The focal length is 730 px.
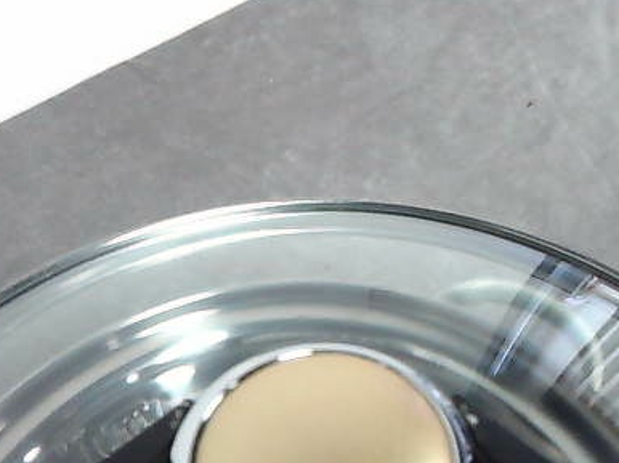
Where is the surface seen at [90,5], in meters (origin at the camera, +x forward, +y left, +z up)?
(0.590, 0.172, 0.177)

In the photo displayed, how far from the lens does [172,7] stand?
645 millimetres

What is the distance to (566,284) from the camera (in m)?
0.181

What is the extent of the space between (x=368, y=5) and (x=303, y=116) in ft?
0.565

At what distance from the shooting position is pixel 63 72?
60.1cm

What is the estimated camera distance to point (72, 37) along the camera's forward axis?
59.1 centimetres

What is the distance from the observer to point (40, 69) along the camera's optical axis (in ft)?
1.919

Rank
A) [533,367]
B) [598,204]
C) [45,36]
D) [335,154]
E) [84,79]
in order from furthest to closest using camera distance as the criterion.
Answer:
[84,79]
[45,36]
[335,154]
[598,204]
[533,367]

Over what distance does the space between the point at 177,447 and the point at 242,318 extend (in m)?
0.087

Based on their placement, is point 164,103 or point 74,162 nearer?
point 74,162

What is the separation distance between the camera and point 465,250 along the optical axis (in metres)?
0.191

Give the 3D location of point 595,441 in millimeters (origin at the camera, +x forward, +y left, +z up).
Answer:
(161, -64, -47)

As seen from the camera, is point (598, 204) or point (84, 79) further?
point (84, 79)

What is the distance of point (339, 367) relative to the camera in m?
0.108

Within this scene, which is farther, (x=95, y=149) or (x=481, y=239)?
(x=95, y=149)

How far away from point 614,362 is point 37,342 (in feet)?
0.453

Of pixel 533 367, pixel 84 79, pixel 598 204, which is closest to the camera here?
pixel 533 367

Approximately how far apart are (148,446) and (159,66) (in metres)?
0.554

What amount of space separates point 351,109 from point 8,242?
0.877ft

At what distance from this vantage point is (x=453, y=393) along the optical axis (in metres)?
0.174

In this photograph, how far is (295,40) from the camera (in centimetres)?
64.6

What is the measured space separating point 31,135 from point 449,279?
18.15 inches

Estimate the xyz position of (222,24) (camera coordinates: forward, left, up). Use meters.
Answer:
(0.669, 0.078, 0.185)
